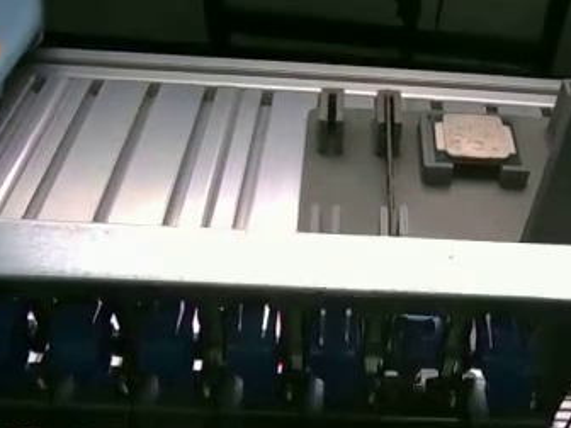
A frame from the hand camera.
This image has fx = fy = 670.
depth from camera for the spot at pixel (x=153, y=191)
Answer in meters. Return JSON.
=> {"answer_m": 0.425}
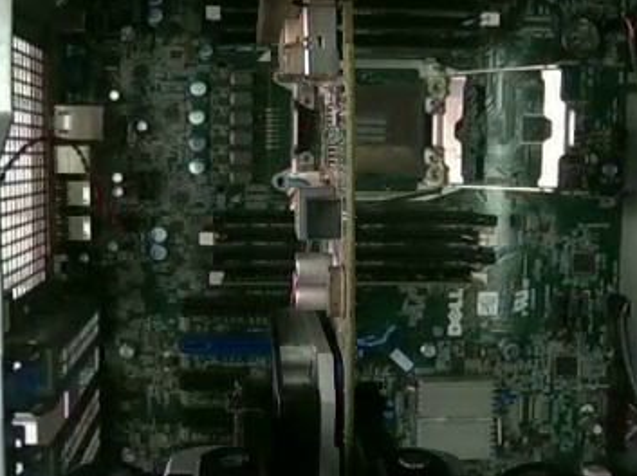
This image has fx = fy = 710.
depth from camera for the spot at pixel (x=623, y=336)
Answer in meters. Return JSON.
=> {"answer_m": 0.380}
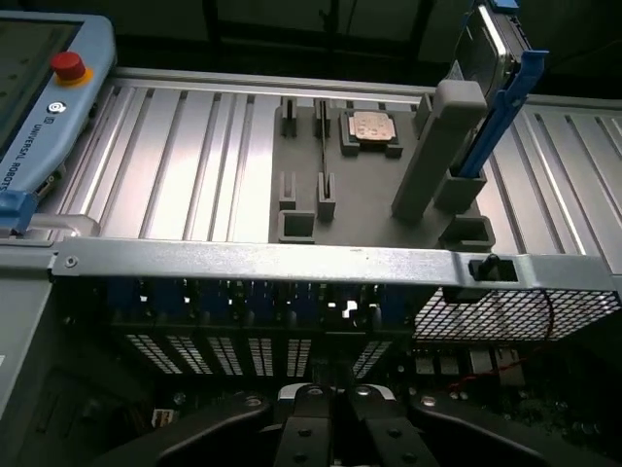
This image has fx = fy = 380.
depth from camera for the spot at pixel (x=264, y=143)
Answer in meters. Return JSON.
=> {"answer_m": 0.428}
